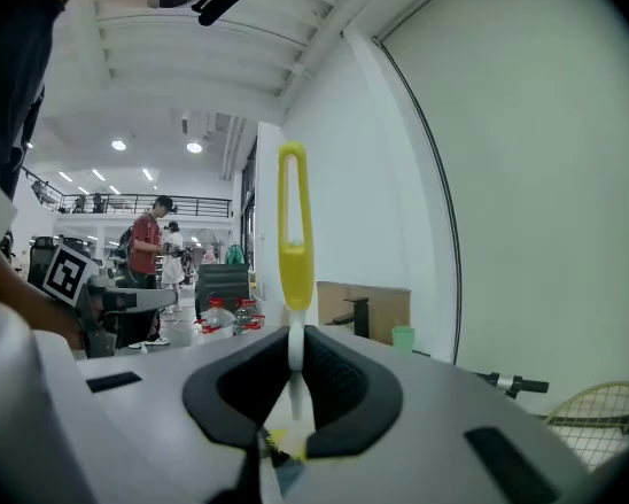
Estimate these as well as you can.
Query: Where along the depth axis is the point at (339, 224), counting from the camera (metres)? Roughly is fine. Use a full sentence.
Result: The distance between the lens and the point at (339, 224) is 0.90 metres.
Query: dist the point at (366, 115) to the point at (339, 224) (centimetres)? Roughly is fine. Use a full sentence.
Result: The 3D distance between the point at (366, 115) and the point at (339, 224) comes to 57 centimetres.
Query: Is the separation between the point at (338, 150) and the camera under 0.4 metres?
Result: no
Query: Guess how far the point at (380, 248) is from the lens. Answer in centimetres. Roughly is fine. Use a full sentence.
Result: Along the camera's viewing axis, the point at (380, 248) is 69 centimetres out.
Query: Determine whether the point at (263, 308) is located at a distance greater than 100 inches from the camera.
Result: no
